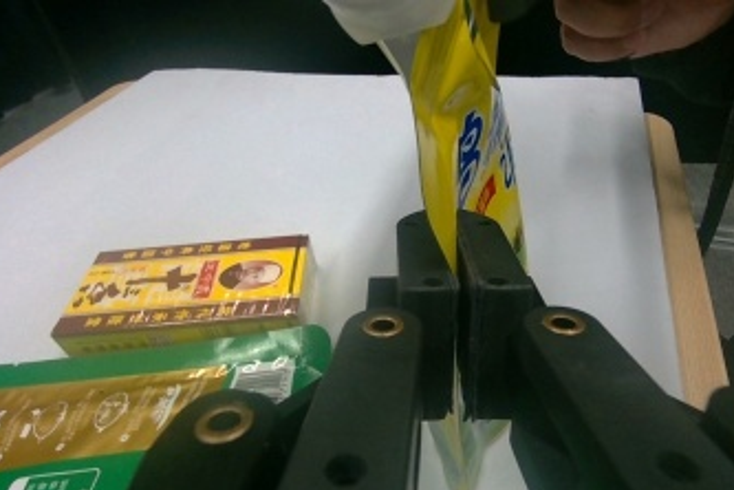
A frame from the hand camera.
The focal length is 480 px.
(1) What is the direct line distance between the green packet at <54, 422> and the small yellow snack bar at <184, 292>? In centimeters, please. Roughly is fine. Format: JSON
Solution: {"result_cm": 8}
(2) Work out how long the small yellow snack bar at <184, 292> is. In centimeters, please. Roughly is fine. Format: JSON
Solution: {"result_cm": 12}
